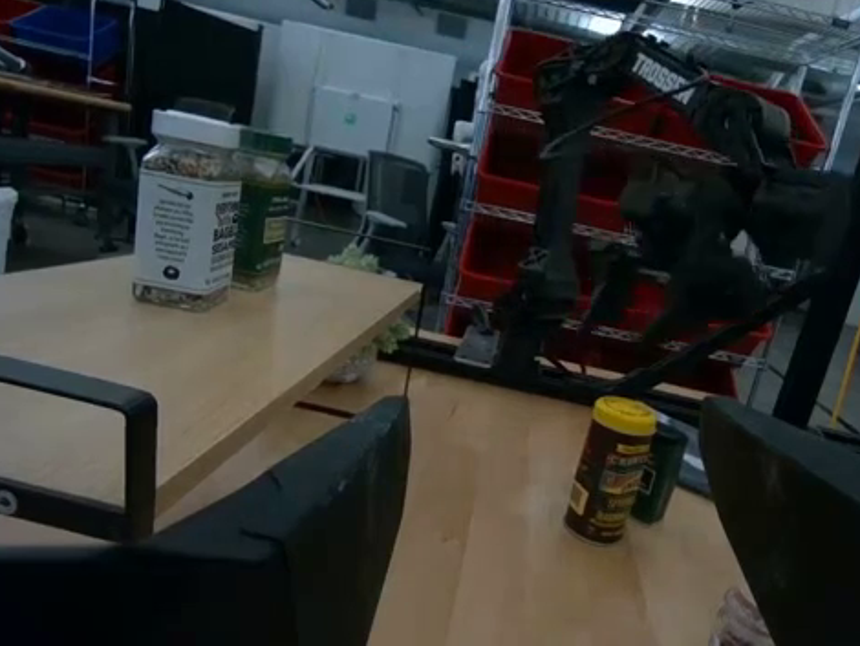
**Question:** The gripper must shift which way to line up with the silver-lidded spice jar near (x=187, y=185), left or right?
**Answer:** left

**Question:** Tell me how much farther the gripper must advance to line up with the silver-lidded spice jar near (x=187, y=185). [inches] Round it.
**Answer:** approximately 9 in

